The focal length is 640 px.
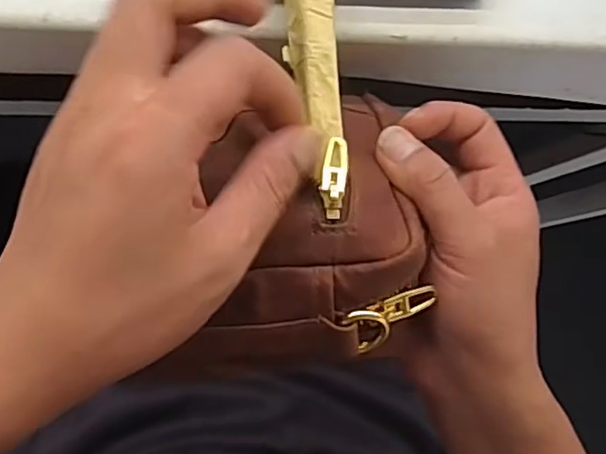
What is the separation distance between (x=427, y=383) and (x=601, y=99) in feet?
0.63

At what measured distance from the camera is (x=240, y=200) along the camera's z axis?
0.689ft

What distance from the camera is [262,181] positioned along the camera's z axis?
21.4 cm

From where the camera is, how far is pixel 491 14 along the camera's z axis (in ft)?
0.98

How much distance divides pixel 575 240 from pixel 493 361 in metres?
1.74

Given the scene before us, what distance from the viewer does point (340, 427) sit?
1.591 feet

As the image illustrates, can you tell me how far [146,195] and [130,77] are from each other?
0.138 ft

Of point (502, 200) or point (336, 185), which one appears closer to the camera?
point (336, 185)

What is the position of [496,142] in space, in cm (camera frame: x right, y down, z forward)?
(8.7, -3.9, 28.5)

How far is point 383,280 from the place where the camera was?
0.24 m

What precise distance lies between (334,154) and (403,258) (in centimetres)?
4.6

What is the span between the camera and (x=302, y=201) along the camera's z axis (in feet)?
0.77

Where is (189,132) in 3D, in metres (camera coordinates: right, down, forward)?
(-0.034, -0.029, 0.189)

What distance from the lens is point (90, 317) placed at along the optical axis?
0.19 meters

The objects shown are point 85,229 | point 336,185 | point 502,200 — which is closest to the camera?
point 85,229

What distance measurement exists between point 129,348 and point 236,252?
0.145 ft

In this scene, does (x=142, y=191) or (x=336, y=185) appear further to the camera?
(x=336, y=185)

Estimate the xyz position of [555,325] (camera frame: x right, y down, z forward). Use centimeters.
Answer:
(73.0, 28.0, 187.9)

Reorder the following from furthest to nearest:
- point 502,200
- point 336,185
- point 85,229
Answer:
point 502,200 → point 336,185 → point 85,229

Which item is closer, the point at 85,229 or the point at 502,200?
the point at 85,229

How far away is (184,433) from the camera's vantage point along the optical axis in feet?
1.48

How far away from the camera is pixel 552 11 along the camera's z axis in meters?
0.30

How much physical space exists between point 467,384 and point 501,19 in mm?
169
